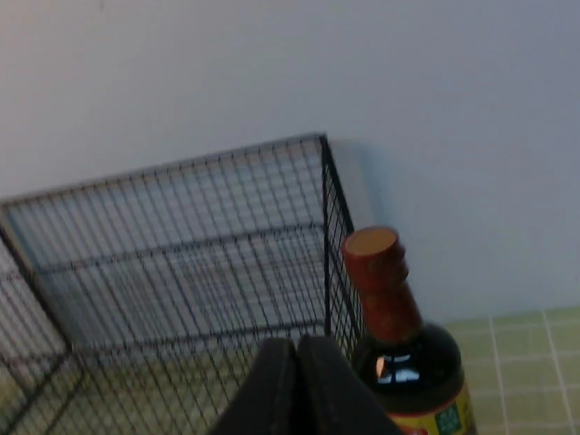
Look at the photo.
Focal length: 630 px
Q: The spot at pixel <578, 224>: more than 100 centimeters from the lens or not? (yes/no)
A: No
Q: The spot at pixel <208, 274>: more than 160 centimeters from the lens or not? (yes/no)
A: No
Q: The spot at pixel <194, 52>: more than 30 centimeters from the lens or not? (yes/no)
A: Yes
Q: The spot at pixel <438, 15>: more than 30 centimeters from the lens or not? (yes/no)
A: Yes
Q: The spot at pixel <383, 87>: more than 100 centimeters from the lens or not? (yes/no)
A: No
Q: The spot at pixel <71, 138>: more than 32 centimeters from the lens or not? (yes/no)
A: Yes
